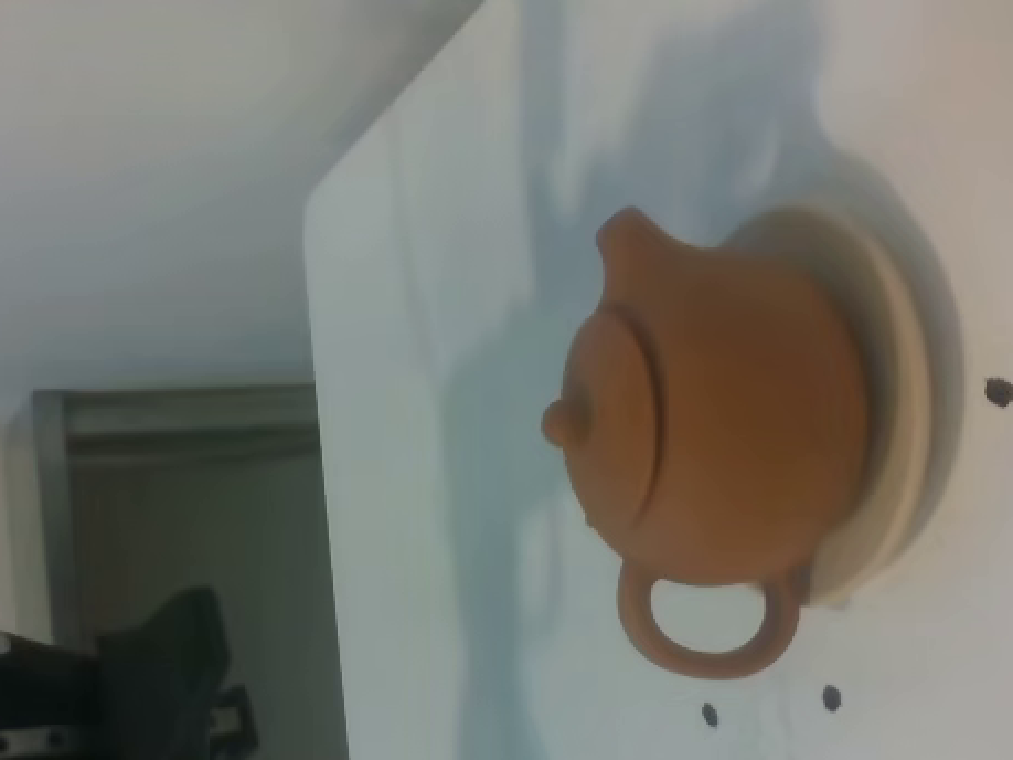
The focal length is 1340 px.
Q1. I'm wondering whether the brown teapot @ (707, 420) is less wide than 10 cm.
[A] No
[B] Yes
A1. B

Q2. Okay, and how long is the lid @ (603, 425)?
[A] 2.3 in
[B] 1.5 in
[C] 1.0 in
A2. A

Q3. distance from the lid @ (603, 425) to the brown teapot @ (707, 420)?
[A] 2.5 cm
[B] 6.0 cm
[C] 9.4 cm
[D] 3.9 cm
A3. A

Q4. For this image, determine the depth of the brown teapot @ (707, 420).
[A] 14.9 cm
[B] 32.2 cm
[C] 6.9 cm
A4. B

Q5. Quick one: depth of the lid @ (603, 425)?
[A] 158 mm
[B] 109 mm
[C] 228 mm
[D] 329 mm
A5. D

